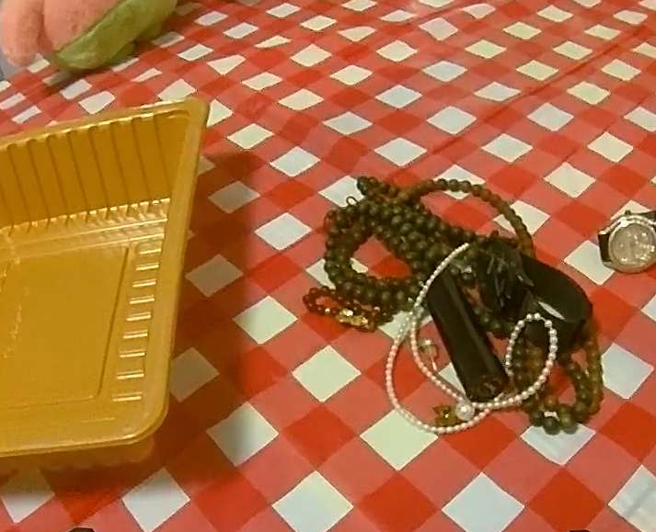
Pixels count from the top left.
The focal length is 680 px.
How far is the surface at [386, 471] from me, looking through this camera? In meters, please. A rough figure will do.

About 0.31 meters.

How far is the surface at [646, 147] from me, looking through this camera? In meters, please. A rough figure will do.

About 0.46 meters.

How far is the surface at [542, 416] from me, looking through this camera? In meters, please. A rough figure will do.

About 0.32 meters.

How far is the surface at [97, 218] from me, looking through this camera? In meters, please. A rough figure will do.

About 0.47 meters.

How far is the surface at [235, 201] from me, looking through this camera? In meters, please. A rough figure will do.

About 0.47 meters.

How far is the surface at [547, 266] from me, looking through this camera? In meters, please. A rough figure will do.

About 0.36 meters.

